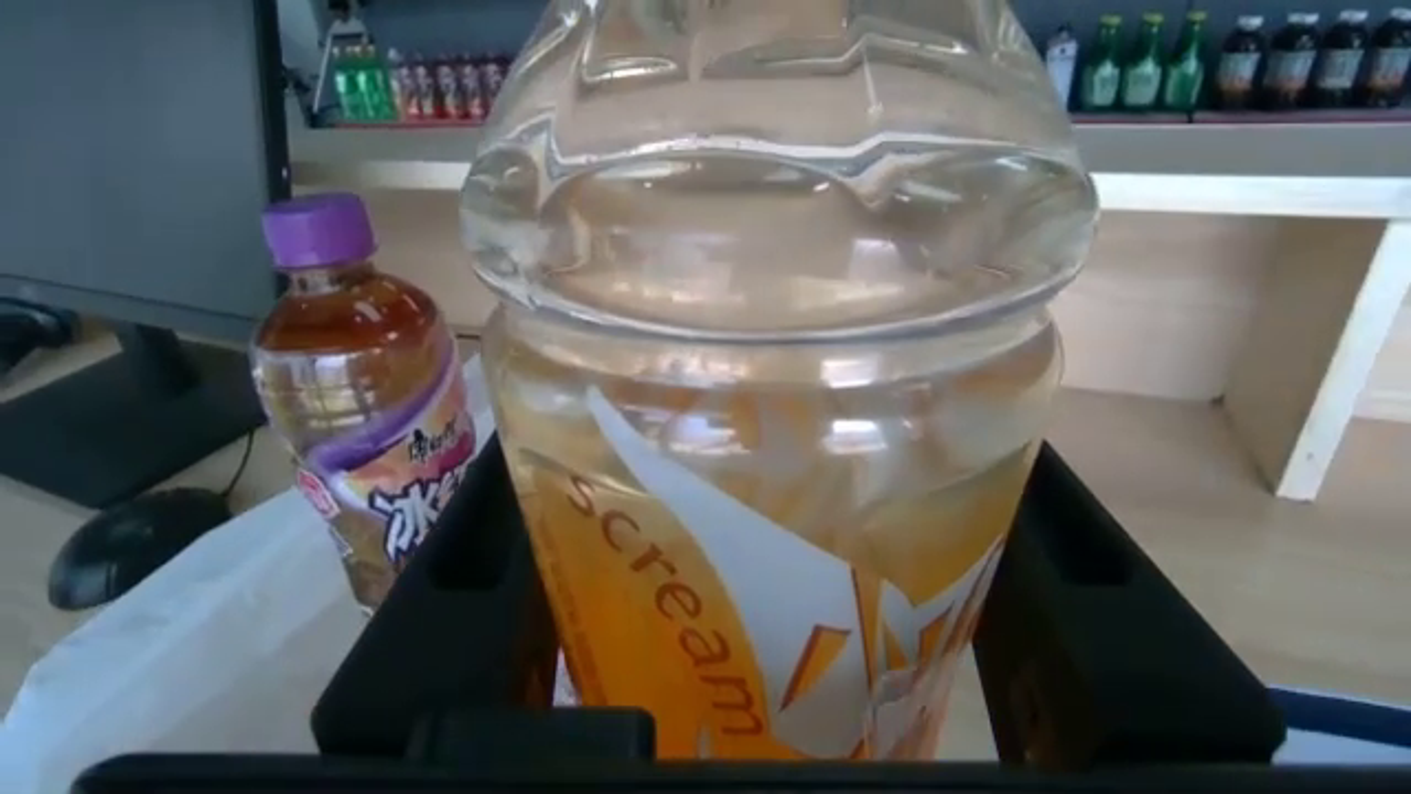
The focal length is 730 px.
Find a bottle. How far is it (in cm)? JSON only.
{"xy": [360, 387], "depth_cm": 20.1}
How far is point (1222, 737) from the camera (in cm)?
6.2
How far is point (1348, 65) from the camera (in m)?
1.273
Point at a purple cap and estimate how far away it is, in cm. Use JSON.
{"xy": [316, 223], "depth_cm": 19.7}
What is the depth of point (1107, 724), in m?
0.062
